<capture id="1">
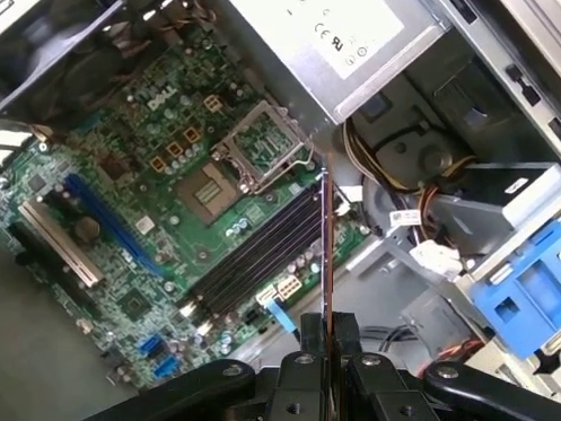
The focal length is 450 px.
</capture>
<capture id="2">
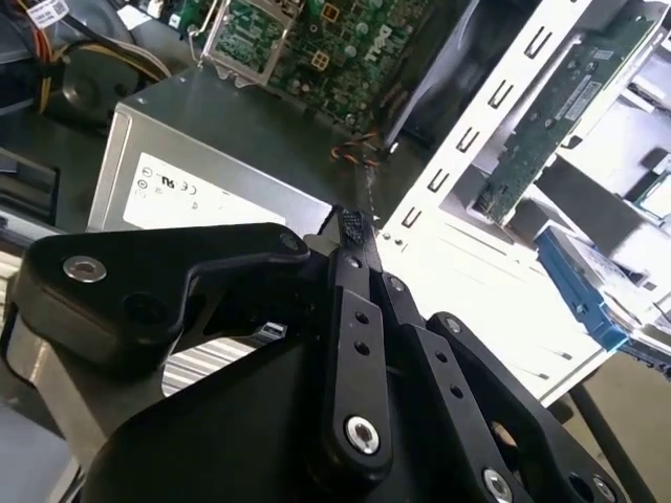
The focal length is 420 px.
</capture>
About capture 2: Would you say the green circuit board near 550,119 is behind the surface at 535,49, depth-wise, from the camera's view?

yep

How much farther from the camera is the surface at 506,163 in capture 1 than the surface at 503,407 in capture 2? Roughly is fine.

8 inches

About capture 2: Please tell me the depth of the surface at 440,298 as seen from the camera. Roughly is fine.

about 18 inches

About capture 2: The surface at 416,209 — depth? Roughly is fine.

about 8 inches

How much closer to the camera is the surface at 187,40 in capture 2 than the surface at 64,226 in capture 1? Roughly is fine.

2 inches

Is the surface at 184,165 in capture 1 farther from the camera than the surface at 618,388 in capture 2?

nope

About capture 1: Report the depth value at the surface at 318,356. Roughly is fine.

about 5 inches

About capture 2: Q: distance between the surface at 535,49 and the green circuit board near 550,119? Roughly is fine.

about 6 inches

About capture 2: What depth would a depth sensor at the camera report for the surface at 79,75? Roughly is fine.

about 13 inches

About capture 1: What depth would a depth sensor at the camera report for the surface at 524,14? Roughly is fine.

about 15 inches

